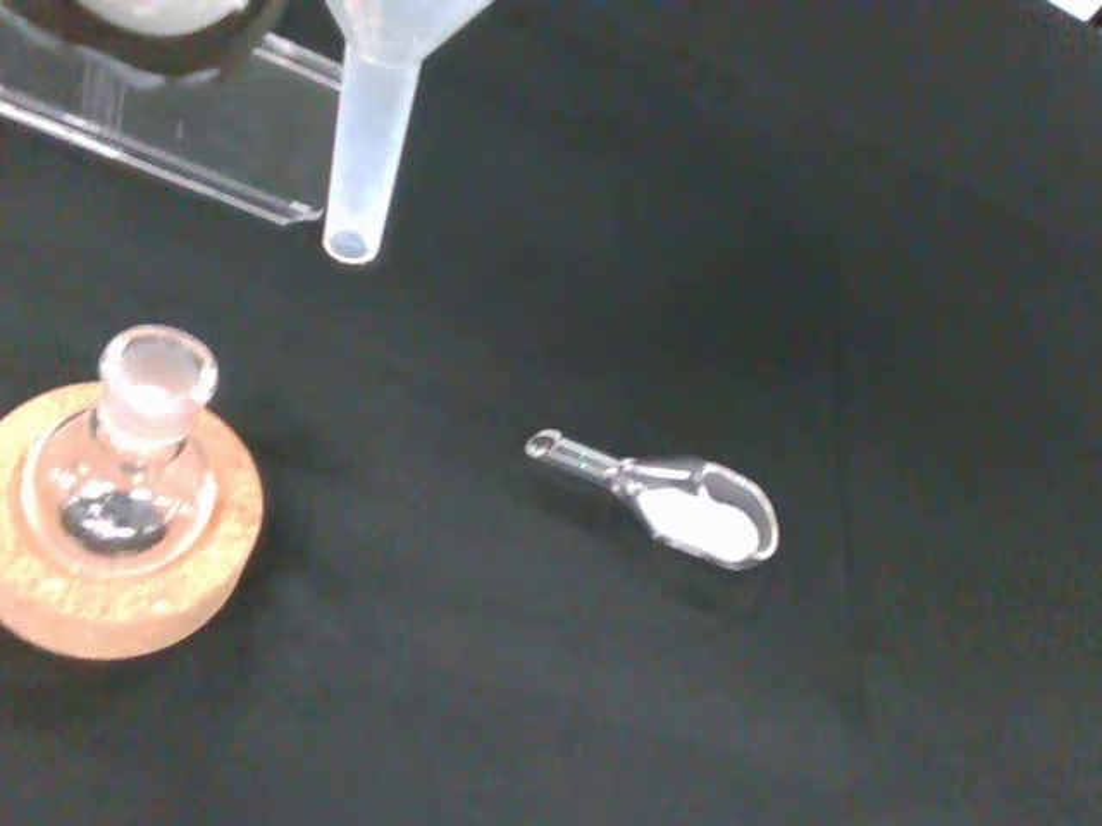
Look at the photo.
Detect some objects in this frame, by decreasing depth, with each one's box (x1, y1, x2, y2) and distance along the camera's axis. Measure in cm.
- clear acrylic stand: [0, 9, 341, 225], 43.8 cm
- white powder: [637, 489, 761, 563], 42.3 cm
- glass weighing scoop: [525, 430, 780, 570], 42.2 cm
- round-bottom glass flask: [19, 325, 217, 576], 28.6 cm

